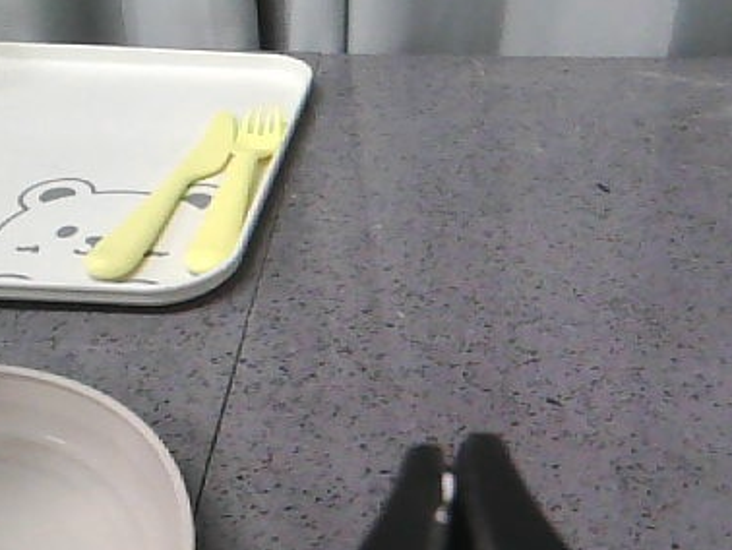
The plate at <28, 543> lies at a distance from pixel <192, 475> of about 5 cm.
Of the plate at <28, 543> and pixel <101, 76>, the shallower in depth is the plate at <28, 543>.
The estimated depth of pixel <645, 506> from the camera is 32 cm.
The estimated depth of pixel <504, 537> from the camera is 9 cm.
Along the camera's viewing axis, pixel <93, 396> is 33 cm out.
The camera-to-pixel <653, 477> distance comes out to 33 cm.
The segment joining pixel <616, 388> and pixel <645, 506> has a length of 6 cm.
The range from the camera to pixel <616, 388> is 37 cm.
